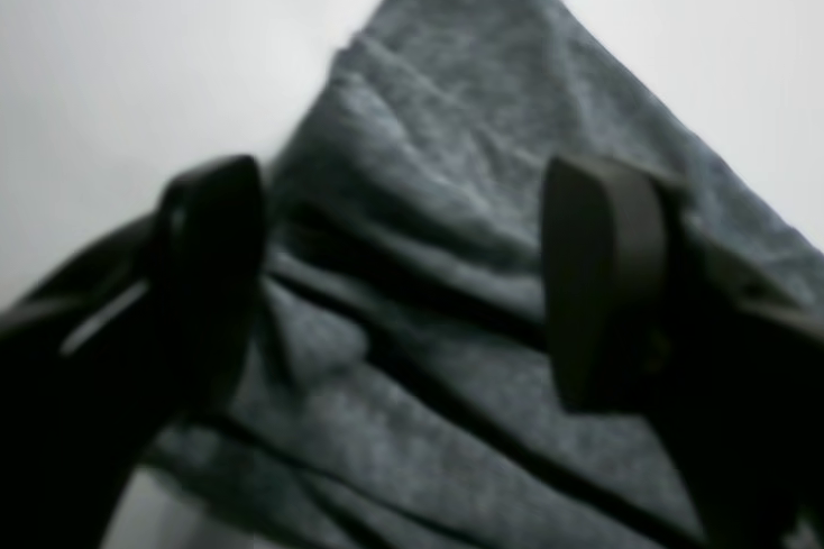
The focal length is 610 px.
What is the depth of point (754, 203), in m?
0.244
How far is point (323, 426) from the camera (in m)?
0.170
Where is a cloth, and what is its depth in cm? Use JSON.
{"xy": [394, 451], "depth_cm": 17.7}
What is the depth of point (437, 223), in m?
0.180
